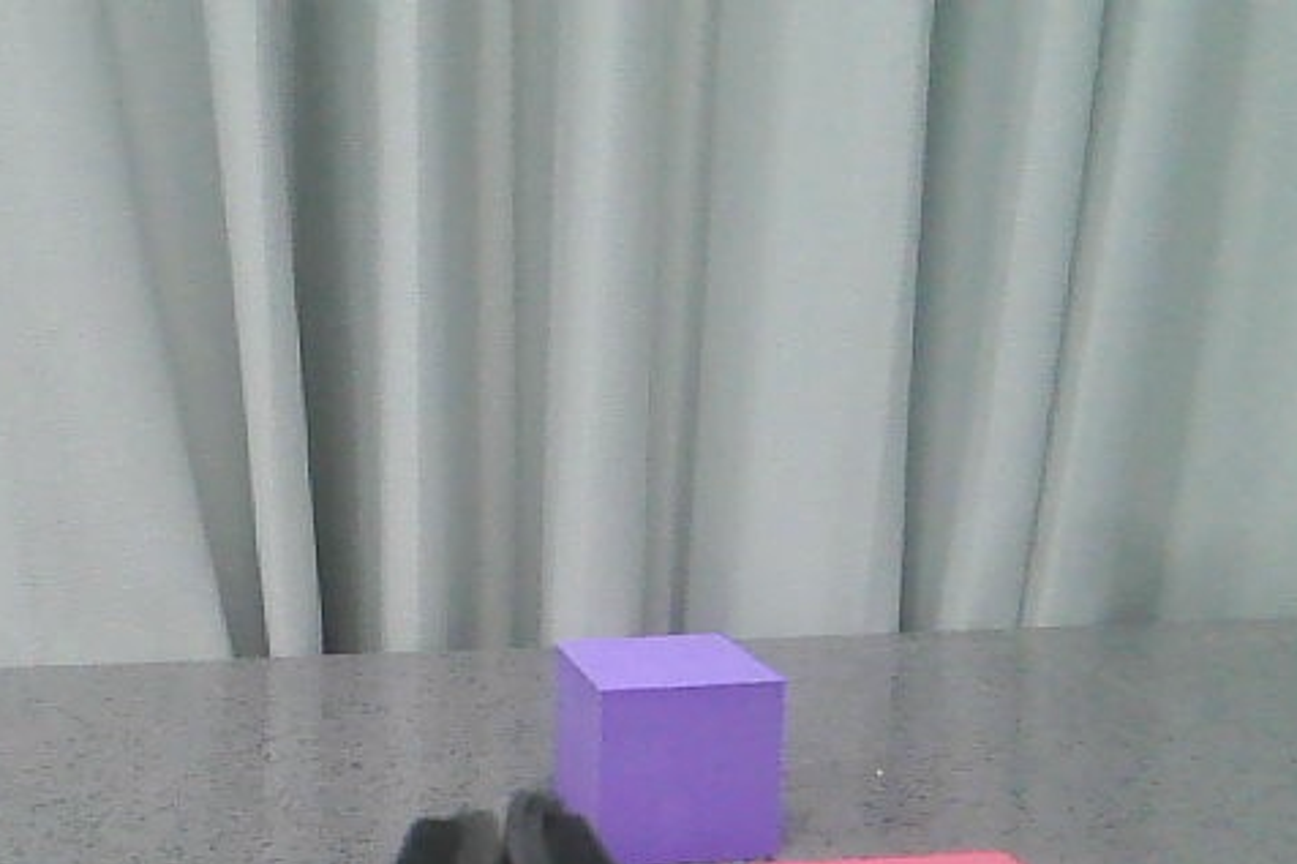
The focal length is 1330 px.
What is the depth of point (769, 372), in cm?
68.8
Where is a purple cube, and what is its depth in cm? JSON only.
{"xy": [666, 720], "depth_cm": 41.5}
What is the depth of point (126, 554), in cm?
65.0
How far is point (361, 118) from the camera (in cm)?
64.4
